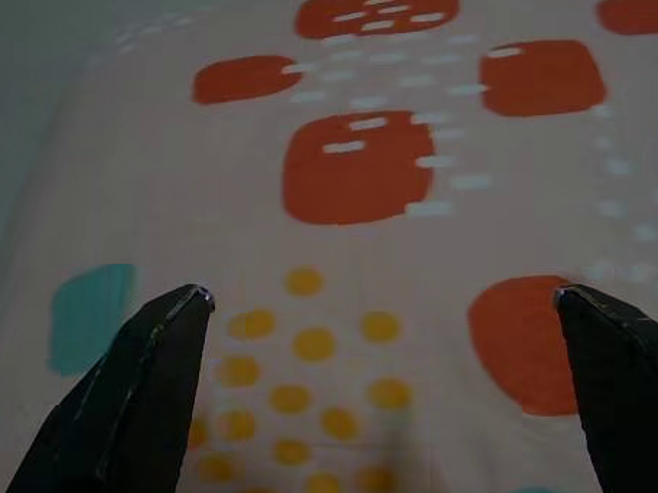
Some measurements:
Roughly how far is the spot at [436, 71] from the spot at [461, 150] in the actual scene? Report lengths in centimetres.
Somewhere around 5.3 centimetres.

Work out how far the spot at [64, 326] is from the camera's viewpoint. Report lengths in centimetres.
Depth: 26.8 centimetres.

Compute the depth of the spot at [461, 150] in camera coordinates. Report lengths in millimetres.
Estimated at 260 millimetres.

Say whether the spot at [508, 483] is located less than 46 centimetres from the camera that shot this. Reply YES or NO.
YES.

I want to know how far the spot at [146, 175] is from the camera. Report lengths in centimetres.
I'd estimate 28.9 centimetres.

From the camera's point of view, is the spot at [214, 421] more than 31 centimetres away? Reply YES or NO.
NO.

